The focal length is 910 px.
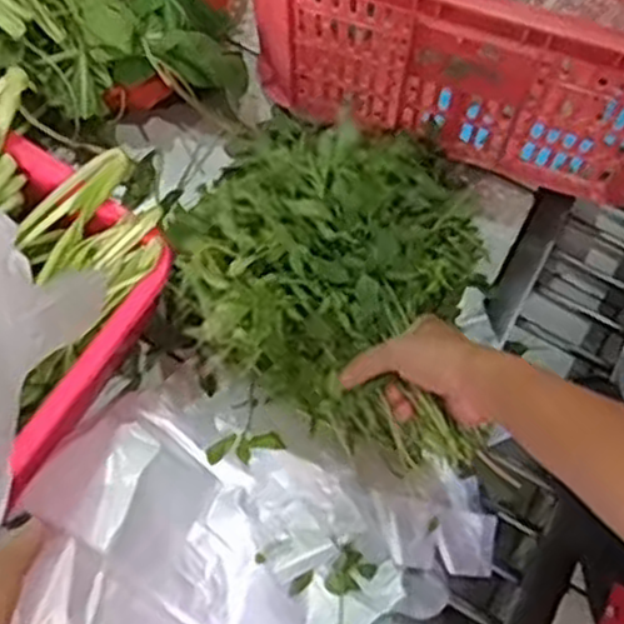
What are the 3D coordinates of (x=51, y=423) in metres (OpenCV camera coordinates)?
(-0.187, 0.077, 0.686)

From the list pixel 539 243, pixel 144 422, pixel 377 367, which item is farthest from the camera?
pixel 539 243

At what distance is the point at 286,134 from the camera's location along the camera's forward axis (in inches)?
33.30

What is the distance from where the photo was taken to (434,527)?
0.755 metres

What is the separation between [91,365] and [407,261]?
0.806 ft

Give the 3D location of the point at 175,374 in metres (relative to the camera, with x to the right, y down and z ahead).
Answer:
(-0.113, 0.049, 0.781)

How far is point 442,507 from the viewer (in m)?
0.758

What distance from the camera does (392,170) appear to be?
2.143ft

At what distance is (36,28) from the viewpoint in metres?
0.809

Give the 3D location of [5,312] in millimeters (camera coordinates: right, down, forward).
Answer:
(-137, -2, 419)

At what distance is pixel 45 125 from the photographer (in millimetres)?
832

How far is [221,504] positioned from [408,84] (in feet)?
1.249

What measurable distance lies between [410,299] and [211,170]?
29.3cm

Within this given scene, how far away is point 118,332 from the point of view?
0.692m

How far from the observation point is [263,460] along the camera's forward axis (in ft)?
2.437

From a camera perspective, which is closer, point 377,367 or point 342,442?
point 377,367

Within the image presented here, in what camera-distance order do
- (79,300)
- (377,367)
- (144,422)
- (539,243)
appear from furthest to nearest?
1. (539,243)
2. (144,422)
3. (377,367)
4. (79,300)

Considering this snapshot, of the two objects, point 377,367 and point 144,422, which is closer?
point 377,367

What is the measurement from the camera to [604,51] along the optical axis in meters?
0.630

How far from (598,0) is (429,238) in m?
0.375

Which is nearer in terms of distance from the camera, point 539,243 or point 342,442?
point 342,442

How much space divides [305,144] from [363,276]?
0.206m

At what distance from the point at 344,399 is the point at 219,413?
0.444ft
